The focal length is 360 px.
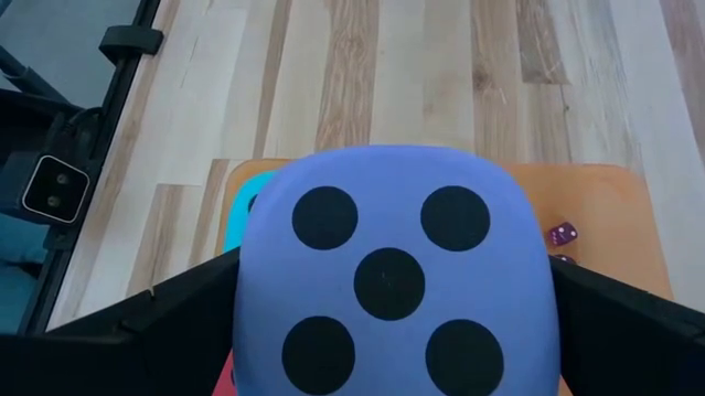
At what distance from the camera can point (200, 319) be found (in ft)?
0.252

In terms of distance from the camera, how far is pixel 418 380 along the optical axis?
7.6cm

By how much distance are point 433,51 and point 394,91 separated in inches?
2.26

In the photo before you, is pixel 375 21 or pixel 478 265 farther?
pixel 375 21

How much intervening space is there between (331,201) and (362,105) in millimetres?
246

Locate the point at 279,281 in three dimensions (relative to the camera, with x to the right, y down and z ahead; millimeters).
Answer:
(-17, 20, 83)

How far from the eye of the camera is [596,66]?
31.7 centimetres

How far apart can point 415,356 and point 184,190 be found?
0.275 m

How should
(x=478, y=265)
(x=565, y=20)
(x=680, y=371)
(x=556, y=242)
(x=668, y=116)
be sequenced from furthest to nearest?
(x=565, y=20)
(x=668, y=116)
(x=556, y=242)
(x=478, y=265)
(x=680, y=371)

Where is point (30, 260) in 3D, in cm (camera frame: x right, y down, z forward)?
(-26.4, 5.2, 29.1)

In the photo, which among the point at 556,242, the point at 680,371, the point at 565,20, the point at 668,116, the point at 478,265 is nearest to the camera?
the point at 680,371

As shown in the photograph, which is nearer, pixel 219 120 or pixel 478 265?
pixel 478 265

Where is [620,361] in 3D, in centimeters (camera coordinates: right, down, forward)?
(5.3, 3.2, 7.0)

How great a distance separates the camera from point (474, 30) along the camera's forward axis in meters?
0.340

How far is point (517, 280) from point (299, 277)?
1.97 inches

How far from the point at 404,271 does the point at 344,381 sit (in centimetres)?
2.7

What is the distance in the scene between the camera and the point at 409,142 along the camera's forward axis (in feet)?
0.989

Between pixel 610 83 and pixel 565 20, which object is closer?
pixel 610 83

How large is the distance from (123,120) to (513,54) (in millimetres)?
365

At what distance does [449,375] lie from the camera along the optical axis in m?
0.076

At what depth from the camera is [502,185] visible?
0.087m

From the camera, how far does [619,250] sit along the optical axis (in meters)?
0.252

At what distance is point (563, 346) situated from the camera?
8.5 cm
